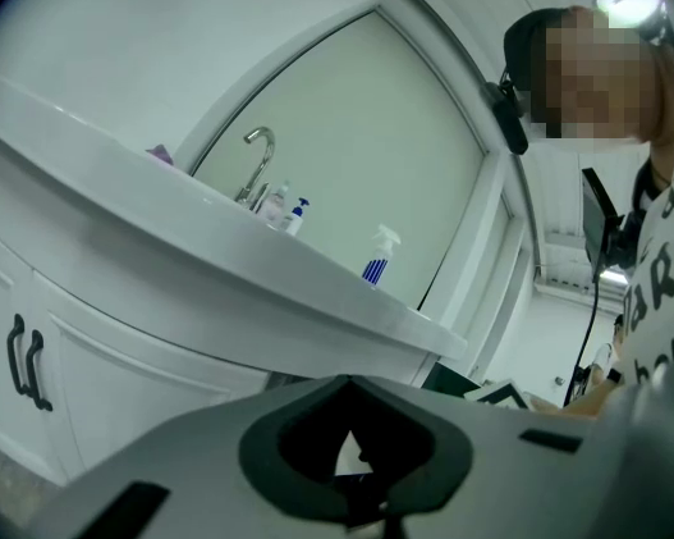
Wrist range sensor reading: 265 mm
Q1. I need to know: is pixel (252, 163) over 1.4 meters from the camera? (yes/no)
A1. no

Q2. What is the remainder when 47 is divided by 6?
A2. The remainder is 5, since 6 times 7 is 42.

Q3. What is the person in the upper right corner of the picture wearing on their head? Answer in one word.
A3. Cap

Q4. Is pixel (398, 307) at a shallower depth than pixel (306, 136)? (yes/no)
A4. yes

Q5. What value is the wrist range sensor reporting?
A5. 265 mm

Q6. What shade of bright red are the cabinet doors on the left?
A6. They're white, not red.

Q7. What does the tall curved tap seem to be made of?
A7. It seems to be made of shiny, chrome-like metal.

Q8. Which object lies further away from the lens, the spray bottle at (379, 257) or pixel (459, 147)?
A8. pixel (459, 147)

